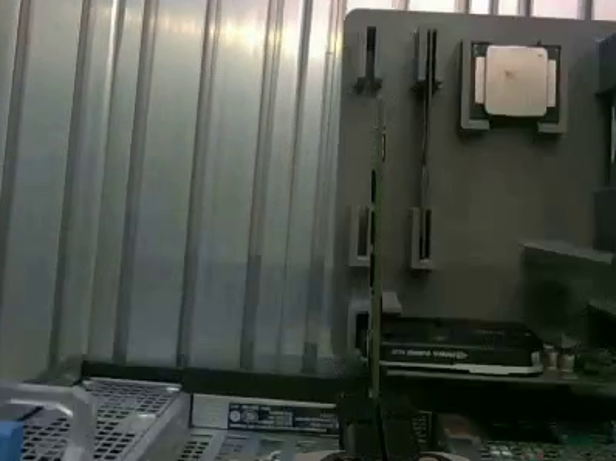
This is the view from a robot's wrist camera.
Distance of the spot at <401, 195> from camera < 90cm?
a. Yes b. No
a.
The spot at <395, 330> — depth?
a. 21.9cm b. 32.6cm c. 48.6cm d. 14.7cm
b.
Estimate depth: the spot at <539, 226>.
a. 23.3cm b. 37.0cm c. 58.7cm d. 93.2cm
b.
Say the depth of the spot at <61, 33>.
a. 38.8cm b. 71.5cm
a.
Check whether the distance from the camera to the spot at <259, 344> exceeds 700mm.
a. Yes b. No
b.
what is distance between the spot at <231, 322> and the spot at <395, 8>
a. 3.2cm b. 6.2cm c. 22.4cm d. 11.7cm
c.
